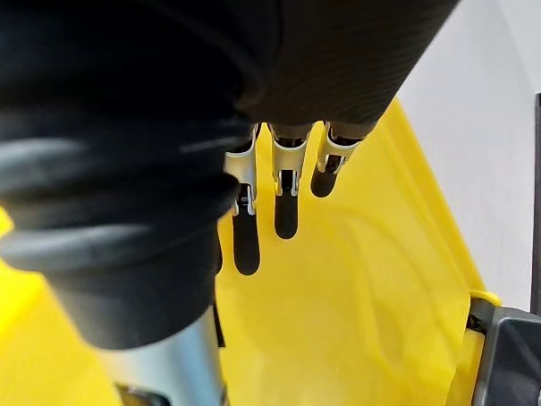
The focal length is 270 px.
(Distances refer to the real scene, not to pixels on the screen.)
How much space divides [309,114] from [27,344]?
13.9 cm

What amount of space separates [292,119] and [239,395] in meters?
0.153

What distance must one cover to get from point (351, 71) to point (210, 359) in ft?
0.250

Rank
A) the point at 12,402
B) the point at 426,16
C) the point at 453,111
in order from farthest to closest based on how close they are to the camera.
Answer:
1. the point at 453,111
2. the point at 12,402
3. the point at 426,16

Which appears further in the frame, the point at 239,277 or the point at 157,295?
the point at 239,277

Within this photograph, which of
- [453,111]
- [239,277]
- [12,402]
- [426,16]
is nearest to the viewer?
[426,16]

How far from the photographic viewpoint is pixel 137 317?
0.053 m

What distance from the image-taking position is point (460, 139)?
35.4 centimetres

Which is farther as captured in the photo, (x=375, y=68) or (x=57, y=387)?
(x=57, y=387)

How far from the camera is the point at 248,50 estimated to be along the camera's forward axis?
50 millimetres

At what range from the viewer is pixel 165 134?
0.151 ft

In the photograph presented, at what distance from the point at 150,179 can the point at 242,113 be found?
0.081ft

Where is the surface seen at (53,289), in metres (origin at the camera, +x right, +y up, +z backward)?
(-0.043, -0.017, -0.052)

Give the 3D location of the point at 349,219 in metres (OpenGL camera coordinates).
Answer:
(0.062, -0.013, -0.214)

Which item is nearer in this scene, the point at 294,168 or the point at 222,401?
the point at 222,401

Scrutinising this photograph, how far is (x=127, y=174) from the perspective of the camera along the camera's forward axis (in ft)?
0.148

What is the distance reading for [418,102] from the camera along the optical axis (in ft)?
1.012

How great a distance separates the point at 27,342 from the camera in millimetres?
104

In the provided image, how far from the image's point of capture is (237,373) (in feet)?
0.494

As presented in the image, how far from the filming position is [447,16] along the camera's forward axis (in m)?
0.058

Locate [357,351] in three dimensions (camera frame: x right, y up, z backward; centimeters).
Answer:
(6.4, -11.0, -19.6)

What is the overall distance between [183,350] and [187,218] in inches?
1.23

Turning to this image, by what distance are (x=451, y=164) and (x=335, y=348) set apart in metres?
0.270
